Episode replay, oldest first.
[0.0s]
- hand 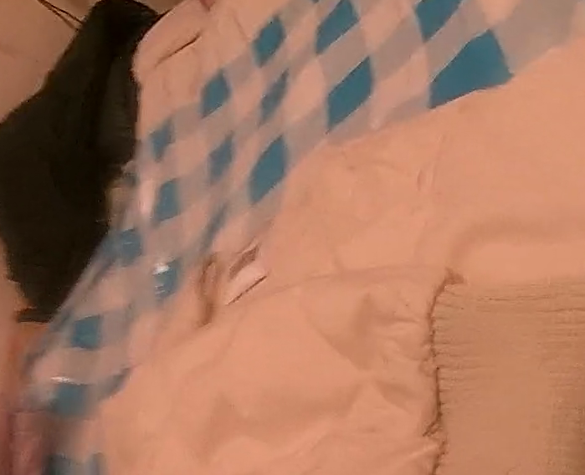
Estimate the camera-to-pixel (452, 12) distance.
Its depth is about 31cm.
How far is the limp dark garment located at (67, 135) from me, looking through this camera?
Depth: 87cm.
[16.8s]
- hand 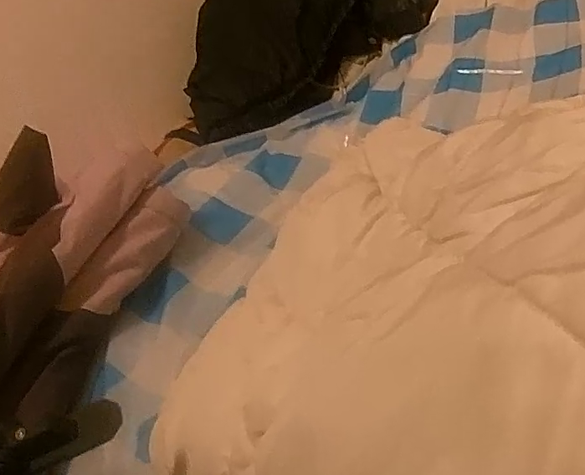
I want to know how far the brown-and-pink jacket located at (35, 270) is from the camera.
Looks like 39cm.
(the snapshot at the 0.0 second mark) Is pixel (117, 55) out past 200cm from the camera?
No.
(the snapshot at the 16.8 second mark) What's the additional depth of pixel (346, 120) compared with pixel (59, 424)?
46cm behind.
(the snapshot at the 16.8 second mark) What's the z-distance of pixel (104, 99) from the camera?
83cm, roughly.
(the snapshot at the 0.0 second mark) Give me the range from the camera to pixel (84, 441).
Its depth is about 61cm.
